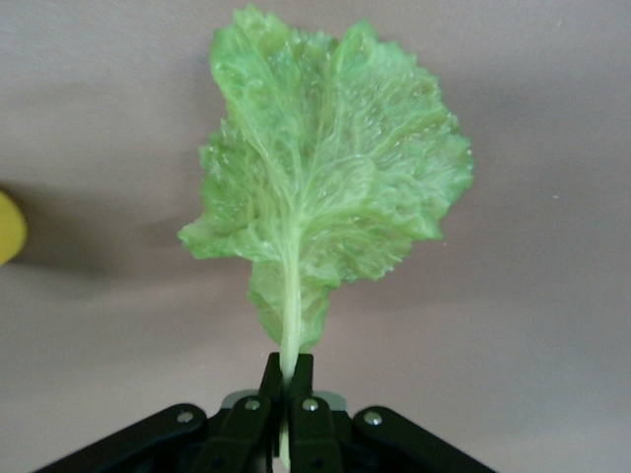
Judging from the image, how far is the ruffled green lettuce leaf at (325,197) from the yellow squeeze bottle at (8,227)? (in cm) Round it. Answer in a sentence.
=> In the real scene, the ruffled green lettuce leaf at (325,197) and the yellow squeeze bottle at (8,227) are separated by 15 centimetres, point to point.
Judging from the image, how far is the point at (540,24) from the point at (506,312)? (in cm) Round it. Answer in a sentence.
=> In the real scene, the point at (540,24) and the point at (506,312) are separated by 16 centimetres, point to point.
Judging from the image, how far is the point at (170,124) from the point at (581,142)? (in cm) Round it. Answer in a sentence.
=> In the real scene, the point at (170,124) and the point at (581,142) are separated by 21 centimetres, point to point.
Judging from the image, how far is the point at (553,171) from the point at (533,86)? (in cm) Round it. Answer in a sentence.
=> In the real scene, the point at (553,171) and the point at (533,86) are separated by 5 centimetres, point to point.
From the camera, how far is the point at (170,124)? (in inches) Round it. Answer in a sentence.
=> The point at (170,124) lies at roughly 7 inches from the camera.
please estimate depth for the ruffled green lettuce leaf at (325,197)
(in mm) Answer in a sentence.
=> The ruffled green lettuce leaf at (325,197) lies at roughly 168 millimetres from the camera.
